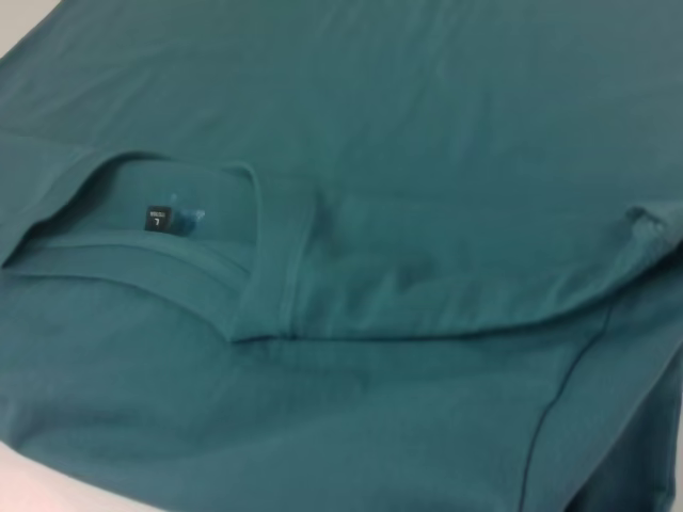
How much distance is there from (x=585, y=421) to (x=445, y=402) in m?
0.049

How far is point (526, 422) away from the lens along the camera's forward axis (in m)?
0.231

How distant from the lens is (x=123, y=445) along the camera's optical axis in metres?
0.275

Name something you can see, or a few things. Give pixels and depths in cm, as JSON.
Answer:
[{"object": "neck label", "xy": [157, 218], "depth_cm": 36.2}]

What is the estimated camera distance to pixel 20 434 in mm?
293

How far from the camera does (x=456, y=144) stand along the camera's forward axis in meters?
0.344

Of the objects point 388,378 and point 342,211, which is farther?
point 342,211

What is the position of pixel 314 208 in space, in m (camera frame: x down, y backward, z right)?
(-0.026, -0.337, -0.018)

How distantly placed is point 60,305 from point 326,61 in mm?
223

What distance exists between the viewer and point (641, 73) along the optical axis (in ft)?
1.125

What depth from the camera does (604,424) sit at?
0.225 metres

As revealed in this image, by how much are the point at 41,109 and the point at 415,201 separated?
31.5cm

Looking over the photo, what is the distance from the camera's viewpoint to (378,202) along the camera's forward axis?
0.328 metres

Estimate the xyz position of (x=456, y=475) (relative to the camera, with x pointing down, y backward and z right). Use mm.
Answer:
(75, -226, 38)

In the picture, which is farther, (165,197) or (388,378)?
(165,197)

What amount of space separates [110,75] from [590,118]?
13.59 inches

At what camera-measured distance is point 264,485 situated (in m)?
0.245

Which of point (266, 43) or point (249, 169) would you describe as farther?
point (266, 43)
